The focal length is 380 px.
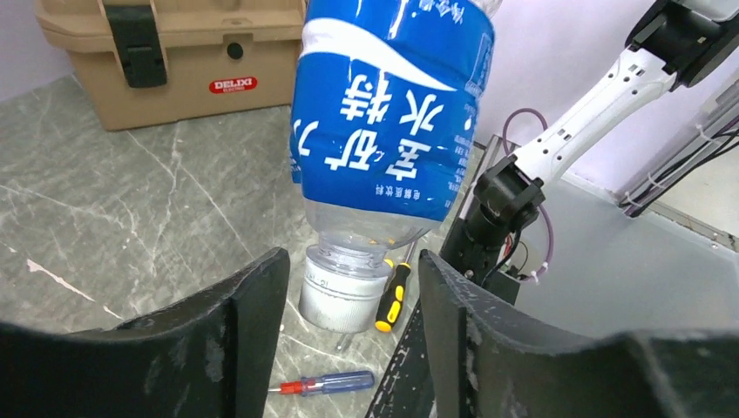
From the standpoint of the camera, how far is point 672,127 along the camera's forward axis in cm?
63.6

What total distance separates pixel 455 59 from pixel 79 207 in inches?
22.28

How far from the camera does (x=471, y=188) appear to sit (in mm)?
672

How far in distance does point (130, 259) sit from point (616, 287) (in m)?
0.718

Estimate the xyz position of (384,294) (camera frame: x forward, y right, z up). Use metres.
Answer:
(0.481, 0.021, -0.107)

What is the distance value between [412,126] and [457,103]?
0.056 ft

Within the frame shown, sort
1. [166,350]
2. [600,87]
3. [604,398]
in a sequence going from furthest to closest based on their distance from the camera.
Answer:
[600,87]
[166,350]
[604,398]

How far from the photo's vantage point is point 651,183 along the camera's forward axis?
0.678 metres

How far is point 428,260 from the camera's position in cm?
12.4

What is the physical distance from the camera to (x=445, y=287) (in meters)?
0.100

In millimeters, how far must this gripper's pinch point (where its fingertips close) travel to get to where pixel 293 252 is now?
387

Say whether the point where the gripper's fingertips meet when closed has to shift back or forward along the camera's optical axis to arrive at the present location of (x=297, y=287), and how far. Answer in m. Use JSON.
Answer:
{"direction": "forward", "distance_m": 0.341}

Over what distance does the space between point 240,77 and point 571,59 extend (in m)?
0.561

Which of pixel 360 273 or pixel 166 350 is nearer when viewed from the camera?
pixel 166 350

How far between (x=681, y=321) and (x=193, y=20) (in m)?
0.855

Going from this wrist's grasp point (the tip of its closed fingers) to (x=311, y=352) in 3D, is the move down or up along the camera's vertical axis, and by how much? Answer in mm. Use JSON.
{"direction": "down", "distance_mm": 149}

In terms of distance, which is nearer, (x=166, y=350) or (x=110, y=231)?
(x=166, y=350)

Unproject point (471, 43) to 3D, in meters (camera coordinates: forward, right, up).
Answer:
(0.108, 0.030, 0.048)

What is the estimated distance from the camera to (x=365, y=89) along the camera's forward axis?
0.331 feet

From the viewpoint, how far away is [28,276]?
0.428 meters

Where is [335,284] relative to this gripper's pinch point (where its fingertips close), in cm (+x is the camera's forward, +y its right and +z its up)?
(-2.3, -0.5, -0.7)

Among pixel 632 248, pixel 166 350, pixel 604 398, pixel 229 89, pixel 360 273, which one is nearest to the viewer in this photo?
pixel 604 398

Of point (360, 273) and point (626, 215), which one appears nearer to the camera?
point (360, 273)

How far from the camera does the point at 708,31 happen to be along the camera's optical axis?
39.8cm

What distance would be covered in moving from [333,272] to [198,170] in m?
0.522

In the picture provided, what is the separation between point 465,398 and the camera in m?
0.069

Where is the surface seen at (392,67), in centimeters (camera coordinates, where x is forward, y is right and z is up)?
(10.0, 0.6, 3.8)
